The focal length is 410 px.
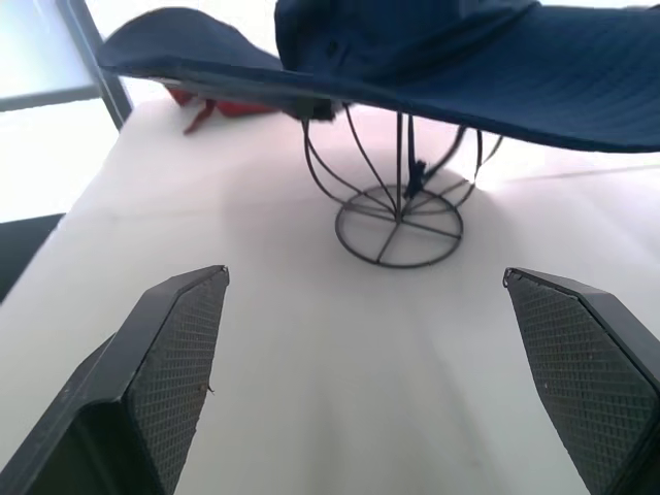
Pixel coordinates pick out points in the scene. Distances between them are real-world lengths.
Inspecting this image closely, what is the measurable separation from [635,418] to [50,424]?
84 millimetres

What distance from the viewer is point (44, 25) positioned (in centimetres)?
82.7

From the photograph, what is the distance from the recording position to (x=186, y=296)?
77 millimetres

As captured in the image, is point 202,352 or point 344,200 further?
point 344,200

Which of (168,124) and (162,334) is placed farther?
(168,124)

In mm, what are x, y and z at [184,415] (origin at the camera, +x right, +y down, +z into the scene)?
(-26, 30, 73)

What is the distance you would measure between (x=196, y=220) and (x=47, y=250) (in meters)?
0.159

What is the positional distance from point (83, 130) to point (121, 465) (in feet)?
3.493

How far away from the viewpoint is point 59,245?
0.428 metres

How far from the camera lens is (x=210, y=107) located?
622mm

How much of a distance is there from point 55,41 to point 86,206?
60.2cm

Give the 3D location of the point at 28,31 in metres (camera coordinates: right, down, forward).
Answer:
(-0.622, -0.449, 0.831)

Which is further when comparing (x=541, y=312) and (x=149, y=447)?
(x=541, y=312)

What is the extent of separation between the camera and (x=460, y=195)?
16.17 inches

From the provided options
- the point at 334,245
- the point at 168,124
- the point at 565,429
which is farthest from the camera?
the point at 168,124

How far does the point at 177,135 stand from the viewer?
0.592 meters

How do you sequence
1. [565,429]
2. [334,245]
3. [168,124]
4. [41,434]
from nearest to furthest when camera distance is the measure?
[41,434] → [565,429] → [334,245] → [168,124]

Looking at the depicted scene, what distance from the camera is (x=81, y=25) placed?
843 mm

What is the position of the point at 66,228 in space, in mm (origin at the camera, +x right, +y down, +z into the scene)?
(-293, -22, 450)

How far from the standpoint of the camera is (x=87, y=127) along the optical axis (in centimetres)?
92.4

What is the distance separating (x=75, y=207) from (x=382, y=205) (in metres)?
0.362

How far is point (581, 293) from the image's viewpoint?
7.5 cm

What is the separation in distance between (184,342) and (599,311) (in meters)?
0.074
